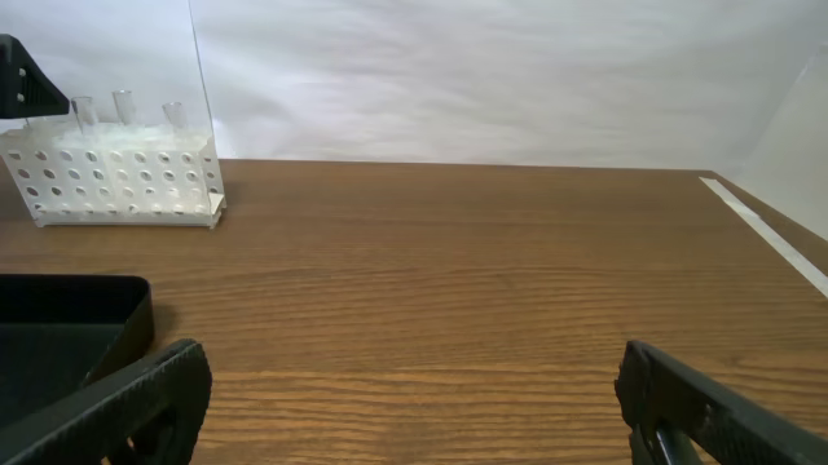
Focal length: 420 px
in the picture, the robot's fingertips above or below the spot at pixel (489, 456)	Above
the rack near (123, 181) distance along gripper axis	11.6 inches
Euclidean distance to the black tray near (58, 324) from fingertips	13.8 inches
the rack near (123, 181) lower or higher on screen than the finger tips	Higher
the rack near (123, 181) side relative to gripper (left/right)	Left
